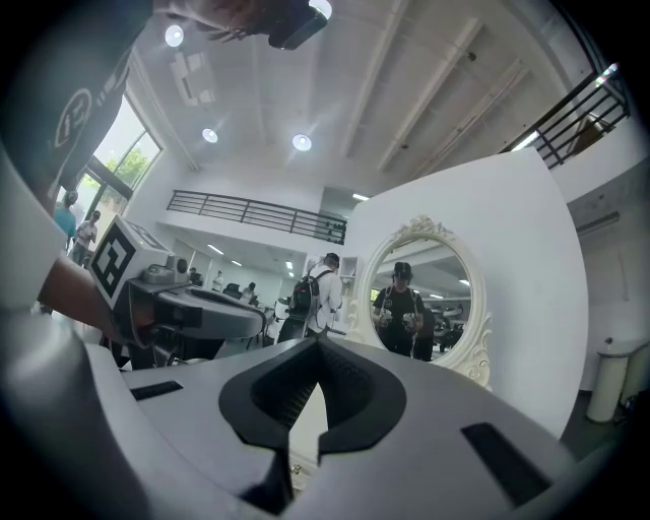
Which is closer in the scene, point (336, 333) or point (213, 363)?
point (213, 363)

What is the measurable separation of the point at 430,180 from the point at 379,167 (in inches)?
165.16

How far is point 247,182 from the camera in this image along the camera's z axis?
4.338 m

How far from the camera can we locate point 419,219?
643 mm

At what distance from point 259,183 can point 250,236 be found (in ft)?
6.138

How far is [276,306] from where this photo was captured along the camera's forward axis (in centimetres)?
305.7

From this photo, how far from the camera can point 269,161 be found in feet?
15.045

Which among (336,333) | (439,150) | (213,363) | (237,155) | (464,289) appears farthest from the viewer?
(237,155)

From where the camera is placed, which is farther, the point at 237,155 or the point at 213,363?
the point at 237,155

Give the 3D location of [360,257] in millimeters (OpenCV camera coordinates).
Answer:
(547, -45, 2243)

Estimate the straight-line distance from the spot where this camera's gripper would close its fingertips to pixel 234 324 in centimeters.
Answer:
7.4

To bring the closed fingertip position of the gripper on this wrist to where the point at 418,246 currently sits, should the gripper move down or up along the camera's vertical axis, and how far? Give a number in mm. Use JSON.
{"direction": "up", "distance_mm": 121}

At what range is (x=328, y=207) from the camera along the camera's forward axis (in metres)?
4.881

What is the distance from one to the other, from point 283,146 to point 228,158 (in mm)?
2167

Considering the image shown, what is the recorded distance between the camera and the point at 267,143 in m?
4.240

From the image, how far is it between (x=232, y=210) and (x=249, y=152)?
2424 millimetres

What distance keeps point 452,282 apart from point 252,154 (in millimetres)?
6348

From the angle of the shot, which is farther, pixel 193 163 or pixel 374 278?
pixel 193 163

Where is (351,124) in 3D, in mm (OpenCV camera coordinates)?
(808, -3832, 3456)

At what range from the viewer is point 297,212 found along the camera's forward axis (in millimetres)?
4302

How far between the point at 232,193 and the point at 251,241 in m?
1.844

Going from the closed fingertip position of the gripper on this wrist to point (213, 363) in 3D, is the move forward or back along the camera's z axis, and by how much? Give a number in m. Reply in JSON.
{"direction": "back", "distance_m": 0.050}

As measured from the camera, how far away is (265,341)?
2796 mm

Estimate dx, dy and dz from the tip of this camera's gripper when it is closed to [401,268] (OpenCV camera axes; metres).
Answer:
(0.394, -0.013, 0.603)

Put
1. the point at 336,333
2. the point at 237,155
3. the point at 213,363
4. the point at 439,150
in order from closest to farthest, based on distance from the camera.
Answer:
the point at 213,363 → the point at 336,333 → the point at 439,150 → the point at 237,155

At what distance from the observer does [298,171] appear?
183.99 inches

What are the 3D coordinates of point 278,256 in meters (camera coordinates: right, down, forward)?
(-1.287, -0.119, 4.360)
